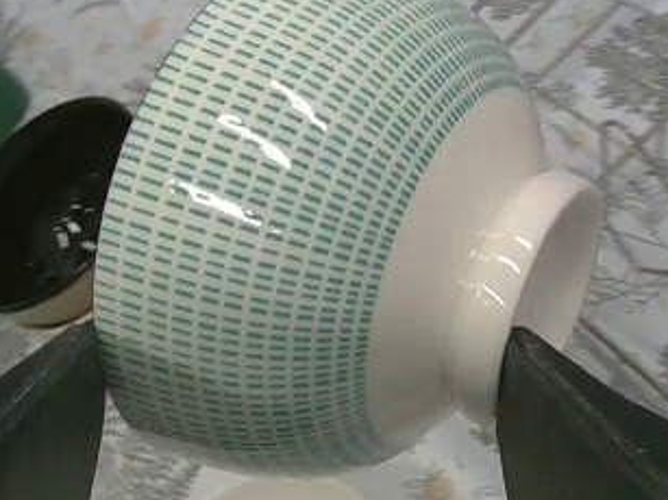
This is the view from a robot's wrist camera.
- Distance of the surface at column 112, row 270 from the lens?
- 5.1 inches
- Straight-line distance, the surface at column 362, row 379 to the surface at column 112, row 270?
- 1.7 inches
- I'm wondering how far the surface at column 212, row 396 is from the surface at column 323, row 192.
- 1.5 inches
- The surface at column 344, row 155 is how far from the camera?
- 5.0 inches
